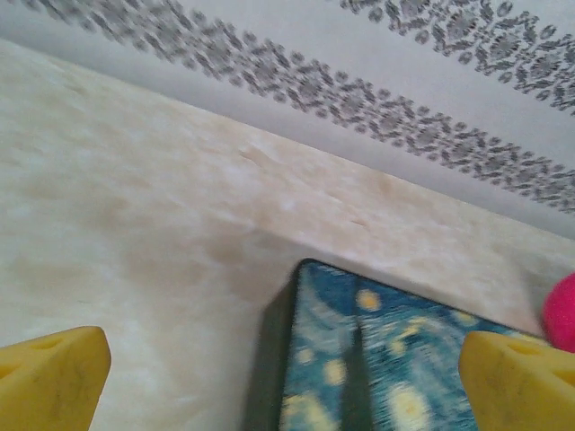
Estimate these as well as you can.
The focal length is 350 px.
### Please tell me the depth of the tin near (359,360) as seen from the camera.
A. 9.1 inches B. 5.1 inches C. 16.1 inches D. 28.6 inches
A

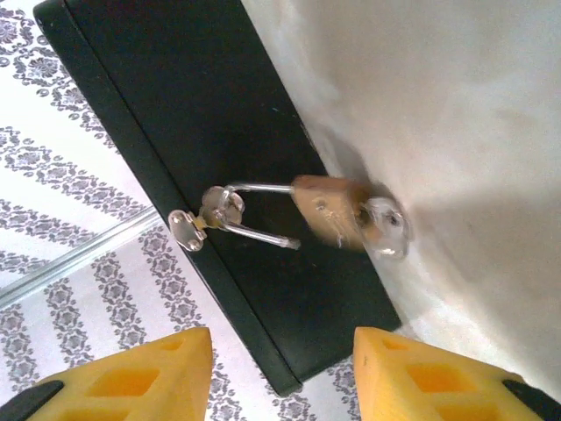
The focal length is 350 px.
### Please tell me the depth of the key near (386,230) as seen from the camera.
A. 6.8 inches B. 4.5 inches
B

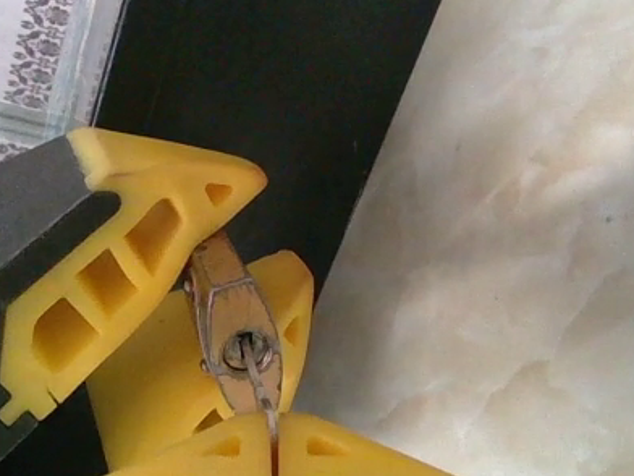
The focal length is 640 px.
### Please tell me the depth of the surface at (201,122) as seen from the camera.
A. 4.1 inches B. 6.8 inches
B

